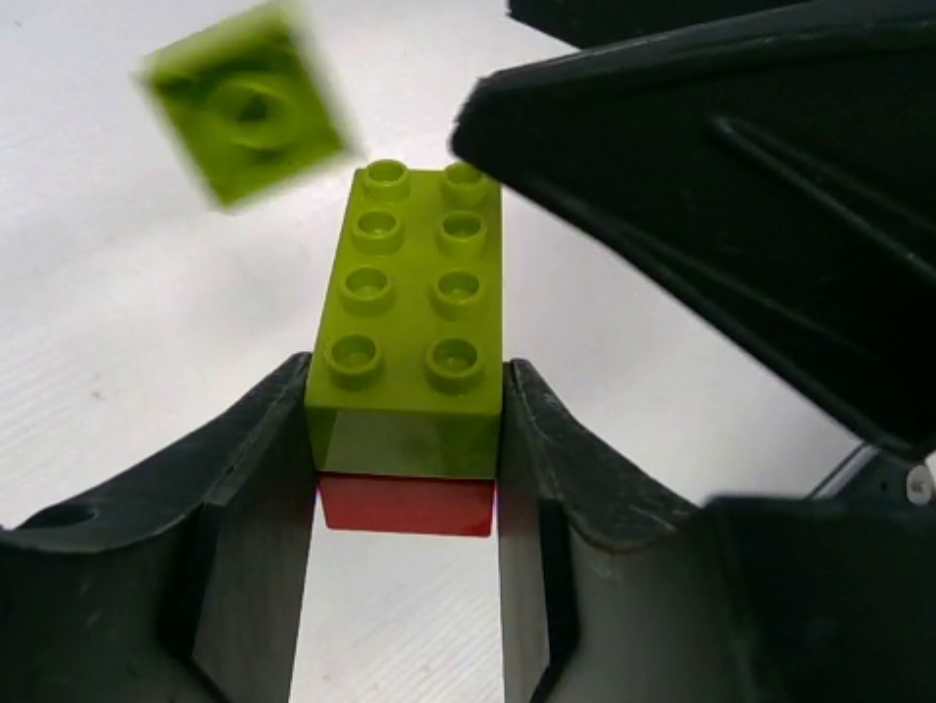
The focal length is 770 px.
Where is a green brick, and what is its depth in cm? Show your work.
Location: (405, 387)
Opposite edges: (322, 314), (501, 324)
Size in the image = sqrt((501 - 322)**2 + (324 - 314)**2) = 179 px
Real size ~ 3.1 cm
Depth = focal length * real size / size in the image = 770 * 3.1 / 179 = 13.3 cm
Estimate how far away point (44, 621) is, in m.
0.05
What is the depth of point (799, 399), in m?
0.49
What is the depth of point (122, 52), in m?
0.31
